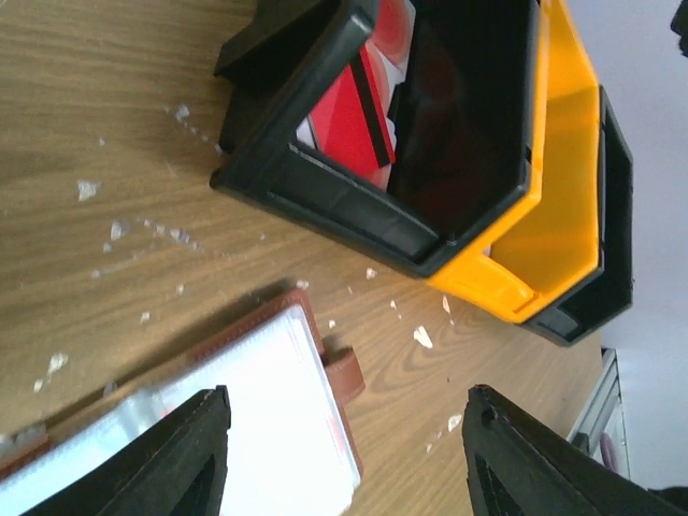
Of point (266, 466) and point (642, 472), nearest the camera position is point (266, 466).
The scene depth at point (450, 248) is 7.8 in.
In camera coordinates, point (40, 446) has a depth of 4.5 in.
Relative to the camera, point (134, 484) sits at a depth of 2.3 in.
The actual distance between point (162, 153) and point (134, 484) is close to 4.7 in.
The camera's distance to point (162, 153) comes out to 5.8 in.
The distance between the lens and point (169, 206) is 5.8 in.
